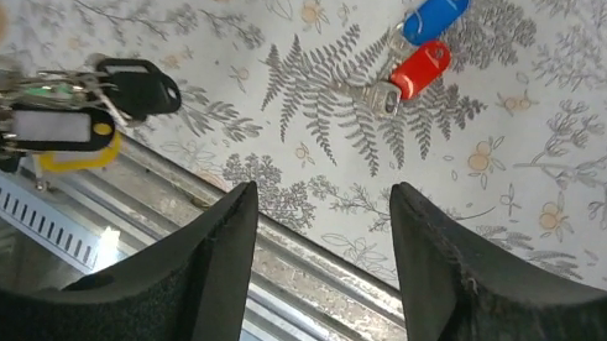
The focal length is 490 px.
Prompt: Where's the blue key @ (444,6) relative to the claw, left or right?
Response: right

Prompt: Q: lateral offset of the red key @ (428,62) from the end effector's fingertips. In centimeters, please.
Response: 6.5 right

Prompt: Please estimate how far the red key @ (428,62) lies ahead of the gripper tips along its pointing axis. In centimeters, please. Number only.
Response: 15.3

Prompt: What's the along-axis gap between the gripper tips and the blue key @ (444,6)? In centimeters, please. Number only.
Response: 18.1

